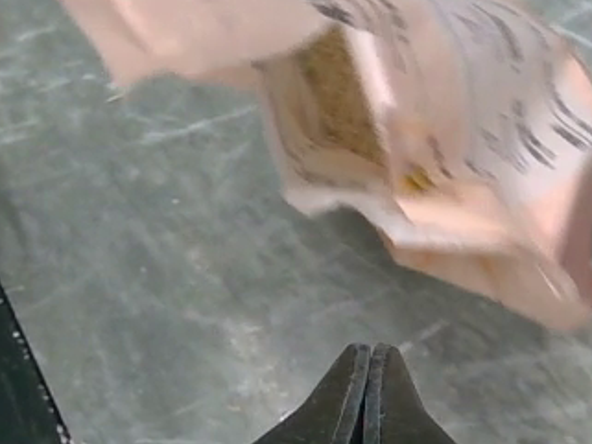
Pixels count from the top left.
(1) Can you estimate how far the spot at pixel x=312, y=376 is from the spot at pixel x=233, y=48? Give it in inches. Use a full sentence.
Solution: The real-world distance between the spot at pixel x=233, y=48 and the spot at pixel x=312, y=376 is approximately 9.5 inches.
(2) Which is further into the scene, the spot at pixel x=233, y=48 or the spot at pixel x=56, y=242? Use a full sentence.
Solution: When the spot at pixel x=233, y=48 and the spot at pixel x=56, y=242 are compared by camera distance, the farther is the spot at pixel x=56, y=242.
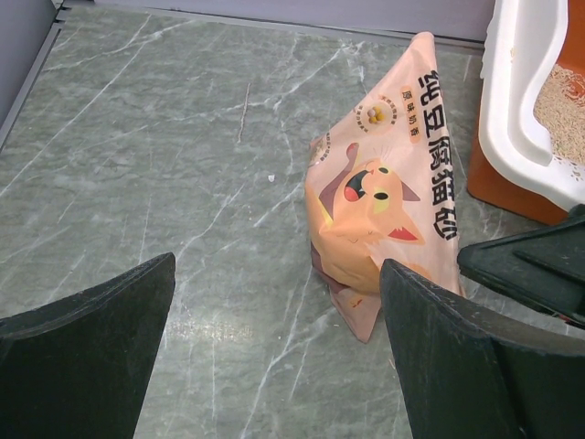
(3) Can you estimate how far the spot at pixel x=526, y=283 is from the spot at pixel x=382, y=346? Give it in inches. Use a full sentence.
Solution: The real-world distance between the spot at pixel x=382, y=346 and the spot at pixel x=526, y=283 is approximately 7.1 inches.
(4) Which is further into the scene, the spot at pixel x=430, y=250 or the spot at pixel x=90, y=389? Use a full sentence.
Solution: When the spot at pixel x=430, y=250 and the spot at pixel x=90, y=389 are compared by camera distance, the farther is the spot at pixel x=430, y=250.
